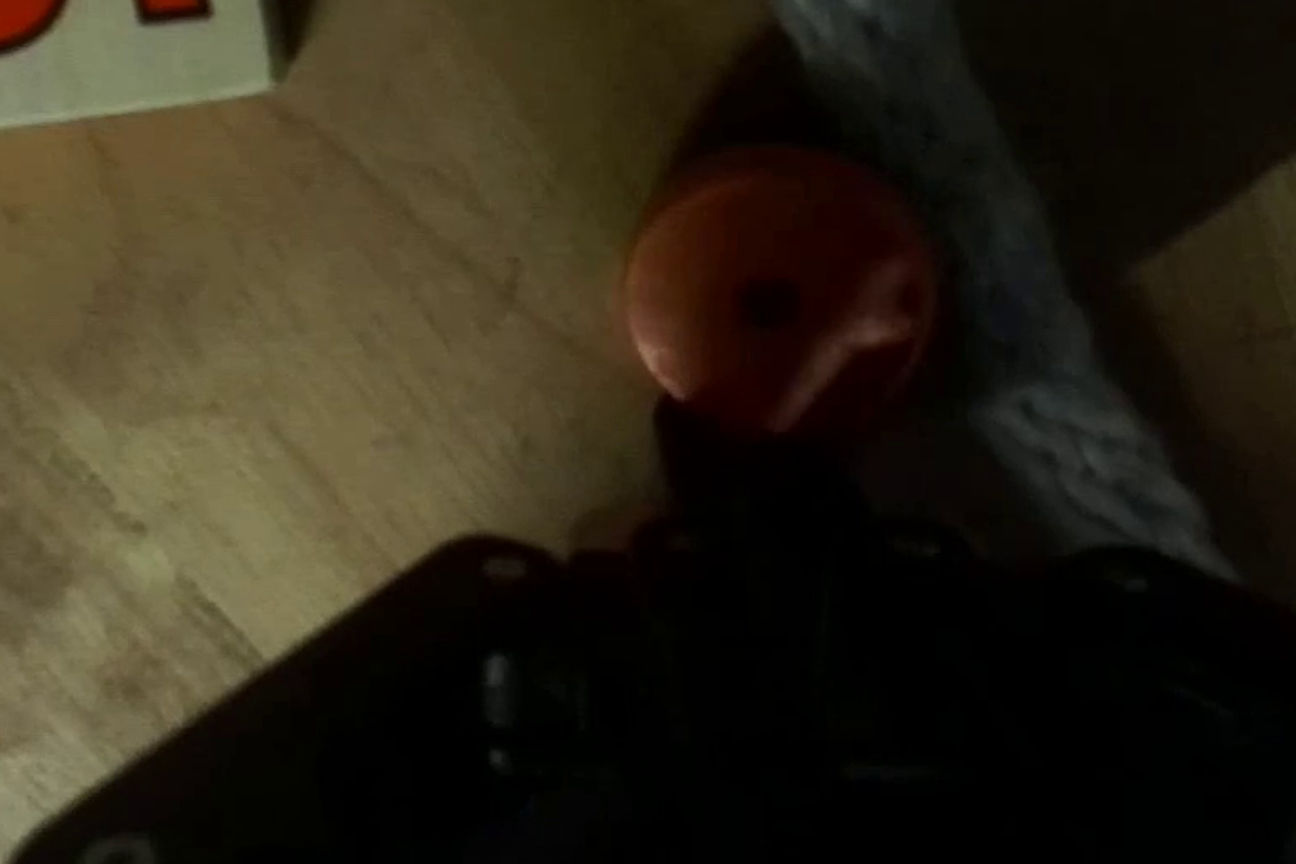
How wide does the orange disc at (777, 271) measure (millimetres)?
Around 34 millimetres.

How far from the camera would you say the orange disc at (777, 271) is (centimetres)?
Around 13.7 centimetres.

